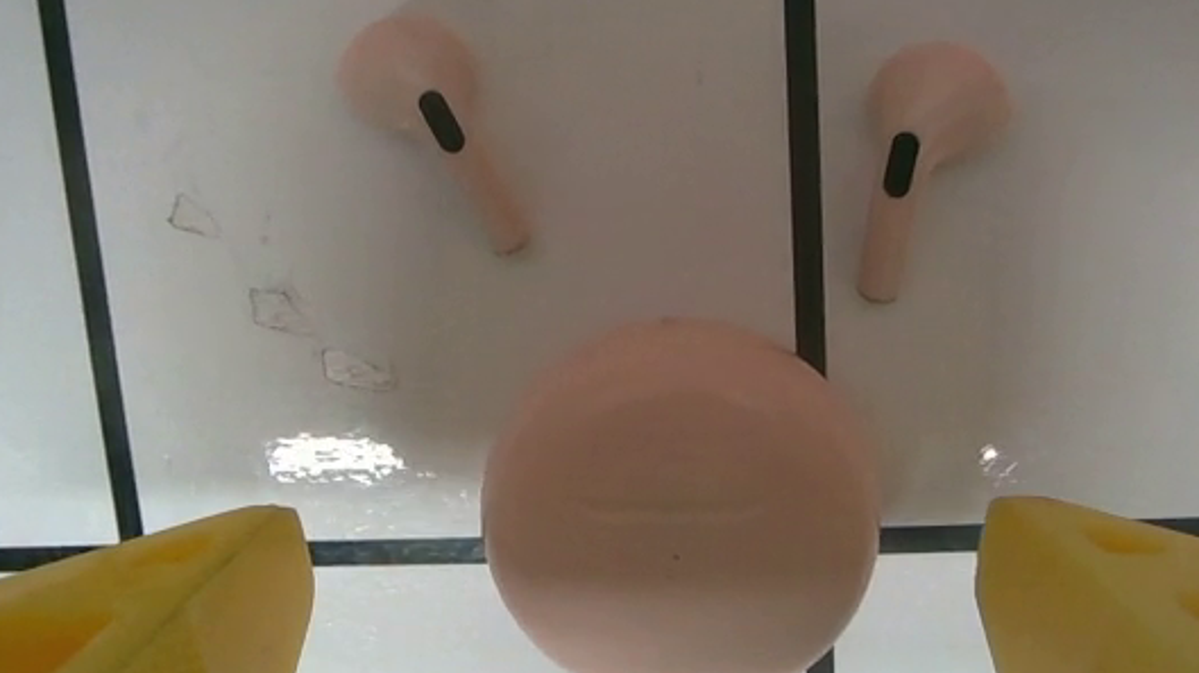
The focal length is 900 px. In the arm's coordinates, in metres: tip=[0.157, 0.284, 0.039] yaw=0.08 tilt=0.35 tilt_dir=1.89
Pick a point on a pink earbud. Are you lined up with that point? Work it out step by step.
Pink earbud: at (404, 73)
Going straight down, the gripper lands at: (653, 476)
Gap right in the picture ≈ -0.031 m
Gap up in the picture ≈ 0.051 m
Picture right, in the arm's axes = (cos(yaw), sin(yaw)) = (cos(0.08), sin(0.08)) = (0.997, 0.080)
Picture up, in the arm's axes = (-sin(yaw), cos(yaw)) = (-0.080, 0.997)
Move = gap right · picture right + gap up · picture up = -0.031 · (0.997, 0.080) + 0.051 · (-0.080, 0.997) = (-0.035, 0.048) m
New position = tip + move = (0.157, 0.284) + (-0.035, 0.048) = (0.122, 0.332) m
Length of the move = √((-0.035)² + 0.048²) = 0.059 m
Lined up (within 0.02 m)? 0.059 ≥ 0.02, so no
